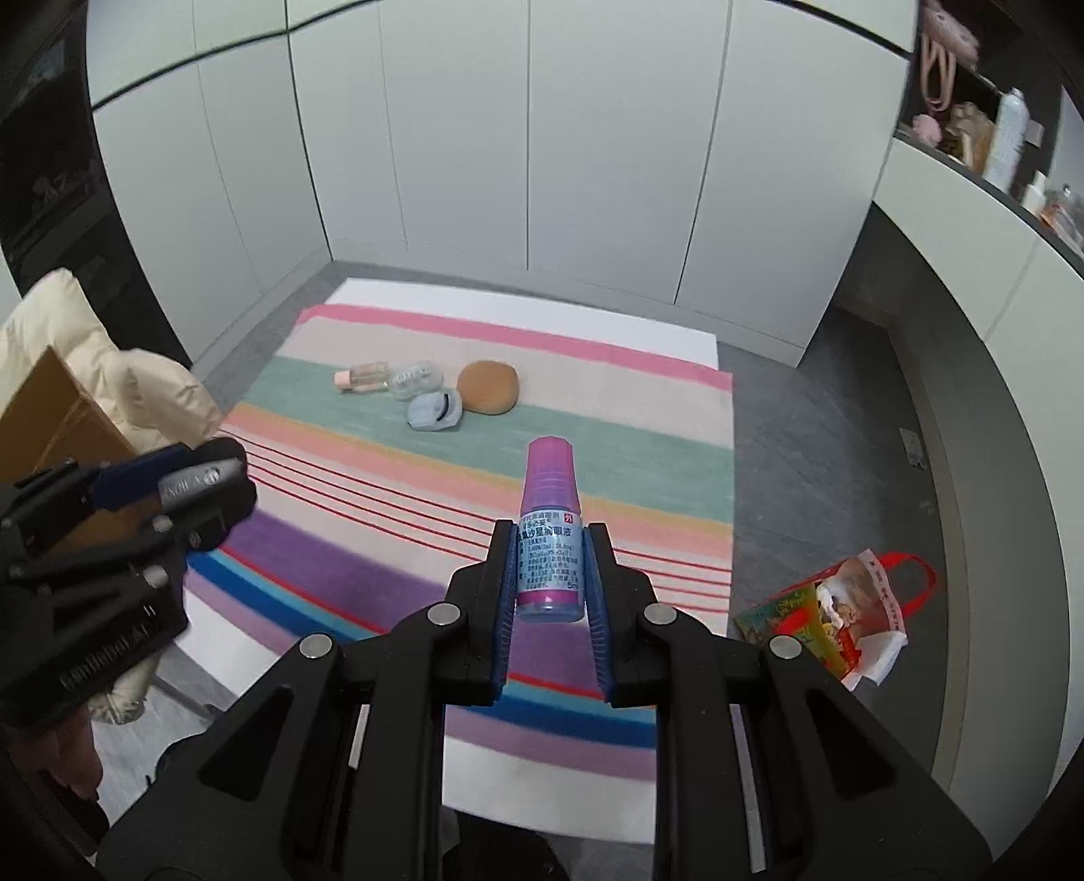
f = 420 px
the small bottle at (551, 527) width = 17 mm
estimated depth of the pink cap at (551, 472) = 125 mm
